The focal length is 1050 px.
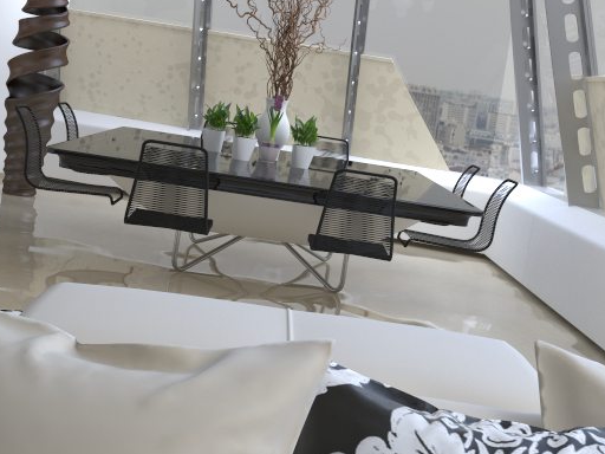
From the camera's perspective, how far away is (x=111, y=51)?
10.6 m

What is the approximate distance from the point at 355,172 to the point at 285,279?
1.88 m

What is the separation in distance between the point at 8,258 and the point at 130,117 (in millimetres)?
4461

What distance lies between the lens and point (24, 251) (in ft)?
22.5

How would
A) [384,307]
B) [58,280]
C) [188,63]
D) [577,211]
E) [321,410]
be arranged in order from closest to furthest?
[321,410] < [58,280] < [384,307] < [577,211] < [188,63]

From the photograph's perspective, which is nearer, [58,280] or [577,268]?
[58,280]

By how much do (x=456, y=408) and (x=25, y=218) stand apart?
697 centimetres

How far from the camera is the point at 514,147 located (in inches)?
393

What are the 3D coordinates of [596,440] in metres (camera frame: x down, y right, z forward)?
(0.28, 0.38, 1.36)

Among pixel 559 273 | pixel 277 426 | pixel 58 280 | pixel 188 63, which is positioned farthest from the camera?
pixel 188 63

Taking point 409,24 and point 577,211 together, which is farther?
point 409,24

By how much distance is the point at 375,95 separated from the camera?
397 inches

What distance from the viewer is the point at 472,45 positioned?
9722mm

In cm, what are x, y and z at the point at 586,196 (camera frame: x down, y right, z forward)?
(-23, 222, 805)

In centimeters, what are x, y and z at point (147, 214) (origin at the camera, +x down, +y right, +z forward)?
(-7, -81, 559)

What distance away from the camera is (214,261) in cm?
748

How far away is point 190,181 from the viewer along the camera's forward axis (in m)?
5.93

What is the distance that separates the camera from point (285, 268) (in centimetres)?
761

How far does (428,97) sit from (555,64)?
2239 mm

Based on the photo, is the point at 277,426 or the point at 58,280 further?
the point at 58,280

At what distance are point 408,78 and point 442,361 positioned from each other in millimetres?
8344

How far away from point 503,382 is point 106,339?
67 centimetres

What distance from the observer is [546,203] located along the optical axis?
8377 millimetres
